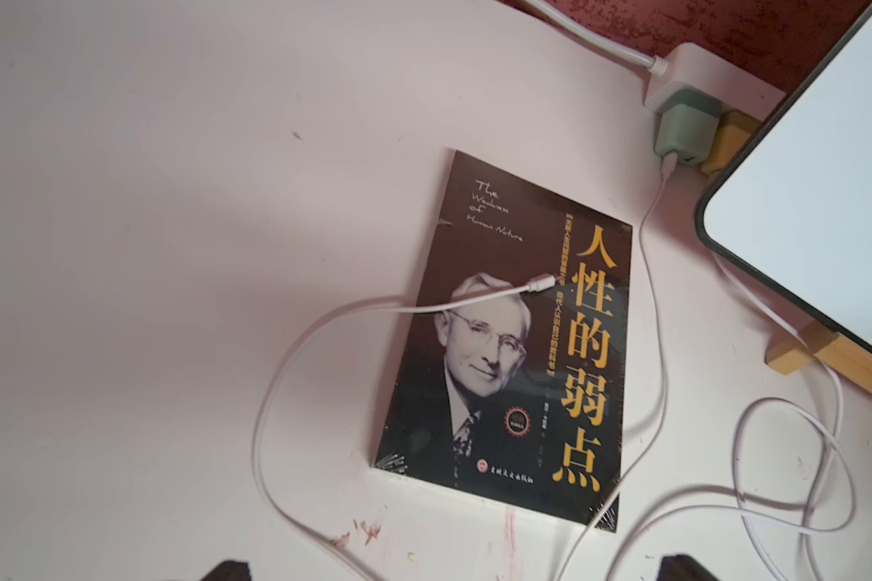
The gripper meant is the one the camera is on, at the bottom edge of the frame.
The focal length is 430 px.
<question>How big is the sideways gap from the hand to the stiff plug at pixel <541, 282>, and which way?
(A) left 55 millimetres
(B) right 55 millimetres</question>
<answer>B</answer>
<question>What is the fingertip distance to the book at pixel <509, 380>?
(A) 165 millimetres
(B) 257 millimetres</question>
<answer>A</answer>
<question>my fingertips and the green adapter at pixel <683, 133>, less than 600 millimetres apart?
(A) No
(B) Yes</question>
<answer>B</answer>
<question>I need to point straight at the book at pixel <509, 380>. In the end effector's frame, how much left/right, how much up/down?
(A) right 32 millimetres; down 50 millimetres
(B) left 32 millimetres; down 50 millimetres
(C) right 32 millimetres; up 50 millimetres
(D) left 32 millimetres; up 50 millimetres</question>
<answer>A</answer>
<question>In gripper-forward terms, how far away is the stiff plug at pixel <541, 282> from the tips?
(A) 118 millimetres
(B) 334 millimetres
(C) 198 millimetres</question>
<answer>C</answer>
